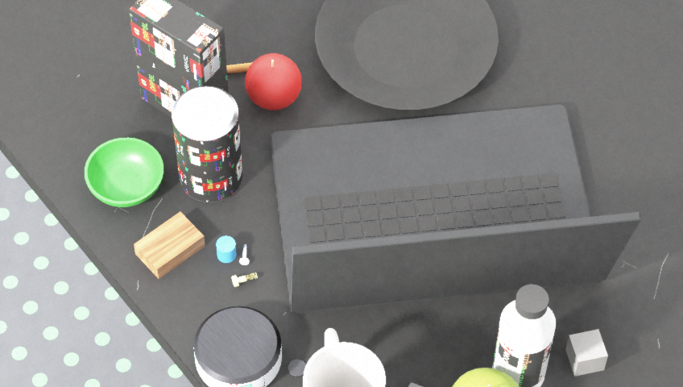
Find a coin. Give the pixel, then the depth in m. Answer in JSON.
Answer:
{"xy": [296, 368], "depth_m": 1.854}

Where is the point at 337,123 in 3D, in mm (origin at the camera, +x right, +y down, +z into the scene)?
(-4, -74, 2013)

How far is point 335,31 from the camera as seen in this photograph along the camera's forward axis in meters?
2.063

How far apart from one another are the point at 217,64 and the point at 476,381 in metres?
0.423

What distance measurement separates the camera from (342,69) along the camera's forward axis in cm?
203.3

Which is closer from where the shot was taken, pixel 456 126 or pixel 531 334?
pixel 531 334

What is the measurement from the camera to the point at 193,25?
1.887 metres

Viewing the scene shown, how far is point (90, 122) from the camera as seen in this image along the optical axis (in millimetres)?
2012

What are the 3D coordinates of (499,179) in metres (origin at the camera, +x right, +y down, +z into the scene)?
(0.164, -0.015, 1.961)

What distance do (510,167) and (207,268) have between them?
0.333m

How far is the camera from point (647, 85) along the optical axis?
2.044 metres

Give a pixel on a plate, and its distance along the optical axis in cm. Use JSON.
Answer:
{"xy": [407, 48], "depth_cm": 206.2}

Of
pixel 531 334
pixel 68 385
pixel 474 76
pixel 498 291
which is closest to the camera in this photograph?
pixel 531 334

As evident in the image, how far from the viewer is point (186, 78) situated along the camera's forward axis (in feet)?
6.322

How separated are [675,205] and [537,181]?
0.476 feet

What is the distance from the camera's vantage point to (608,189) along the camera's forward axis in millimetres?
1971

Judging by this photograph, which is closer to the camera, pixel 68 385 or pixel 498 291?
pixel 498 291

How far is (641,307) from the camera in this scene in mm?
1896

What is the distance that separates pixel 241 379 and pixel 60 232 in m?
1.221
